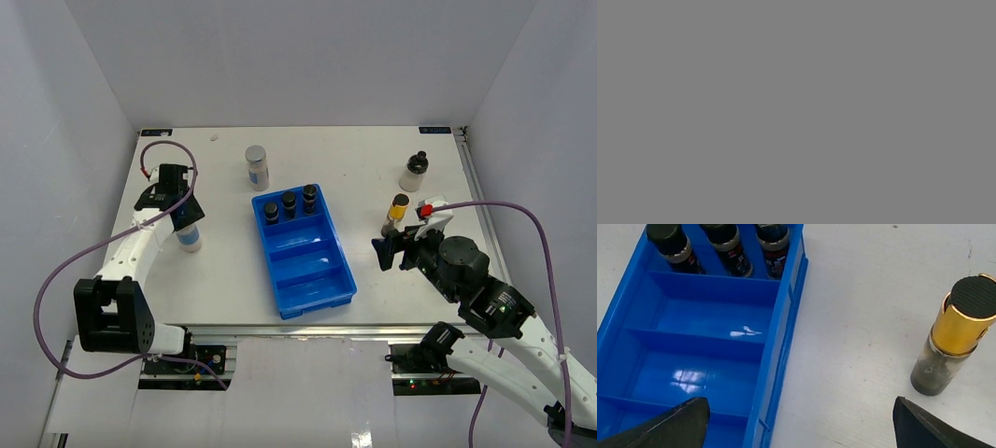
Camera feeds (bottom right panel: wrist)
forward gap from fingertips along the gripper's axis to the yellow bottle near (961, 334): 11.1 cm
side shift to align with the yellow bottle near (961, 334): right by 12.1 cm
